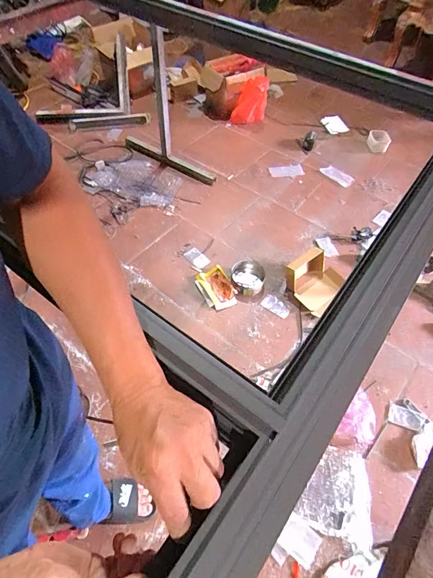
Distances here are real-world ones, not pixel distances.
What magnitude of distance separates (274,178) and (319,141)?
495mm

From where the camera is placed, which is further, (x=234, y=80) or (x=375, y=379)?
(x=234, y=80)

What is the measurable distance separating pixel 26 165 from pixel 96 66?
8.090ft

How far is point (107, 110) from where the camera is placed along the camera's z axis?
2.146 metres

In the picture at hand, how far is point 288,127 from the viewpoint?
2.182m

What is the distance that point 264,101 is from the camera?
2115 mm

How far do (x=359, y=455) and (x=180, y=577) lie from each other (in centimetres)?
105.4

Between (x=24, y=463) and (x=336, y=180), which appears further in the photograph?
(x=336, y=180)

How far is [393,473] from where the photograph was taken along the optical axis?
3.670 ft

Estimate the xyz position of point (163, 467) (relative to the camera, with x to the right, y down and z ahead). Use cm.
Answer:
(-4.4, 14.7, 28.6)

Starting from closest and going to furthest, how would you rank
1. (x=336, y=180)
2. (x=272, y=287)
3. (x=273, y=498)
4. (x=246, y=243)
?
(x=273, y=498) < (x=272, y=287) < (x=246, y=243) < (x=336, y=180)

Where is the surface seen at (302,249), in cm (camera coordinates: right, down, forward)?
(42.0, -19.3, 171.1)

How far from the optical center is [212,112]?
88.44 inches

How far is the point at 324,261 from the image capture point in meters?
1.540

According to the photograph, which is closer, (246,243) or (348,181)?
(246,243)

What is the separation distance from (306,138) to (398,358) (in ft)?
4.638

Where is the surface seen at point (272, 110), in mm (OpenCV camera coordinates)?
(375, -1193, 2330)

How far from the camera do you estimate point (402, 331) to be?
4.608ft

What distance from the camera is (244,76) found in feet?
6.918

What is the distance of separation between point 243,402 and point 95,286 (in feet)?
0.612

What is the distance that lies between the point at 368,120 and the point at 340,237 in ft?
3.878

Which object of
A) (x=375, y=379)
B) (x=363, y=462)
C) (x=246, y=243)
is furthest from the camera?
(x=246, y=243)

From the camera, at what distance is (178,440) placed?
0.985 ft
